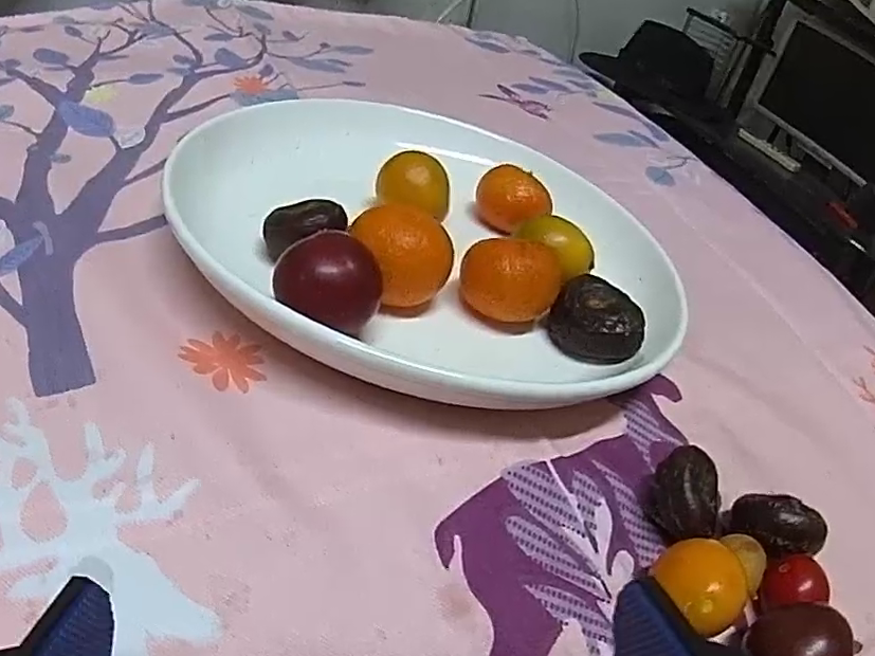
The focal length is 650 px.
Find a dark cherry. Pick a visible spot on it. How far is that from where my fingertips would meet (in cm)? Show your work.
Where the fingertips would meet: pixel (360, 578), depth ≈ 13.1 cm
Dark cherry: pixel (326, 277), depth ≈ 22.4 cm
Forward = object depth − fingertip depth = 22.4 − 13.1 = 9.3 cm
Right of the fingertips ≈ -1.2 cm
Down from the fingertips ≈ -8.0 cm
Straight-line distance = √(forward² + right² + down²) = √(9.3² + (-1.2)² + (-8.0)²) = 12.3 cm
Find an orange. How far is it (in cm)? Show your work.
Pixel: (408, 244)
Edge pixels: (385, 204), (430, 300)
Span in the image = √((430 − 385)² + (300 − 204)²) = 106 px
True span ≈ 4.3 cm
Distance from the camera = focal length × true span ÷ span in the image = 650 × 4.3 ÷ 106 = 26.4 cm
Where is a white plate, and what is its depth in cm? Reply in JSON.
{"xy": [243, 163], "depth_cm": 31.9}
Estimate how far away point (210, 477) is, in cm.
20.0
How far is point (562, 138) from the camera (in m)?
0.494
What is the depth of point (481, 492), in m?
0.218
